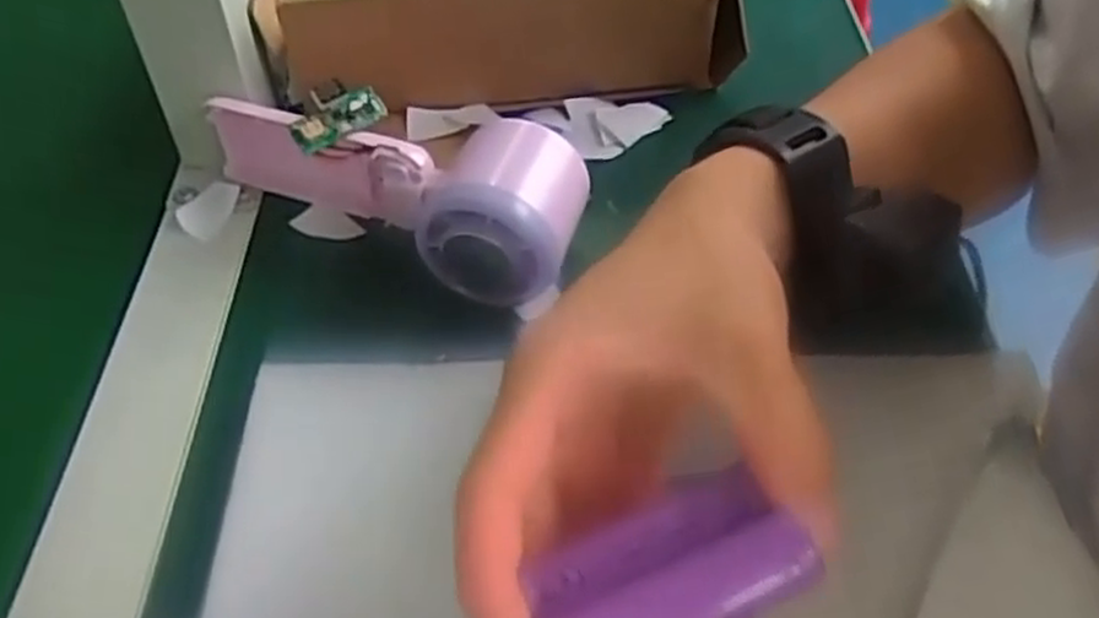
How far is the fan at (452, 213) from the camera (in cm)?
38.7
